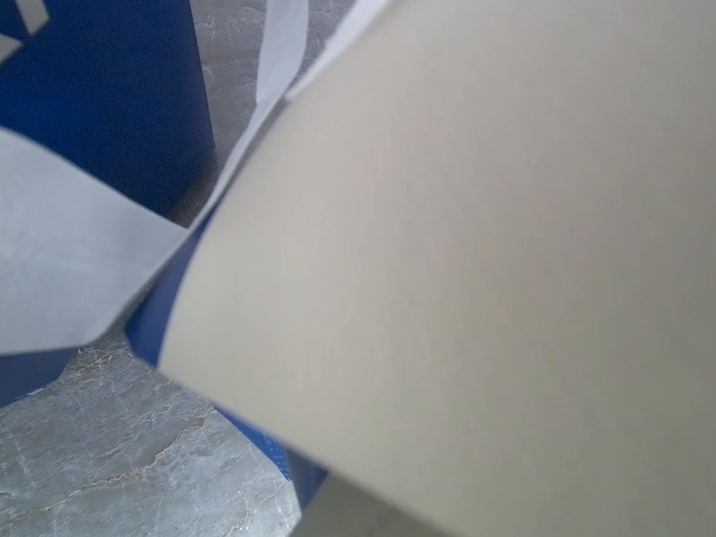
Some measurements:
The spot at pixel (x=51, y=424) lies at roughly 211 mm from the camera.
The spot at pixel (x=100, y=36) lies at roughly 116 mm from the camera.
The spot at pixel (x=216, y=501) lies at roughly 224 mm from the camera.
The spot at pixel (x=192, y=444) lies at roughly 226 mm from the camera.
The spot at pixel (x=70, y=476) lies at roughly 209 mm from the camera.
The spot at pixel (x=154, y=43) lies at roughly 141 mm from the camera.
